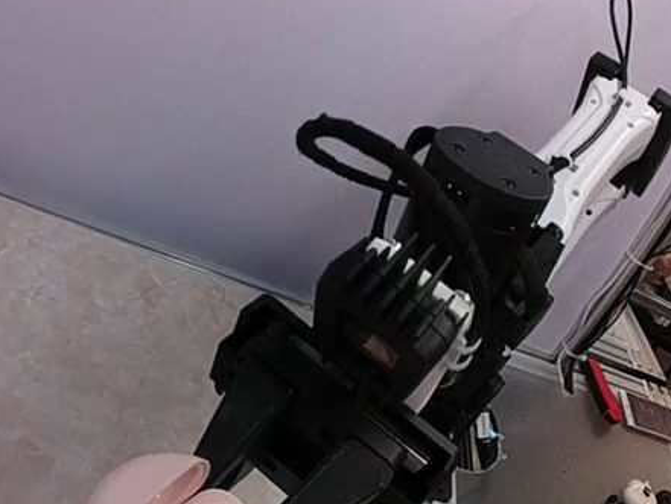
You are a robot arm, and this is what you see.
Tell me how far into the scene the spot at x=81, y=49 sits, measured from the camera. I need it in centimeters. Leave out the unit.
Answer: 60.1
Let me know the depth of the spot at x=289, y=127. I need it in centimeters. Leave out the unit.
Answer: 63.8
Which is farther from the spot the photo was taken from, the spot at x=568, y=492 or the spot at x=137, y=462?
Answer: spot at x=568, y=492
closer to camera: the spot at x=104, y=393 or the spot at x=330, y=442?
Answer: spot at x=330, y=442
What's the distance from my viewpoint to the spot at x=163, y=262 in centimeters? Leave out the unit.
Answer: 64.7
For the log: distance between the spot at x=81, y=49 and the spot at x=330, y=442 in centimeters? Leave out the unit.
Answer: 62.0
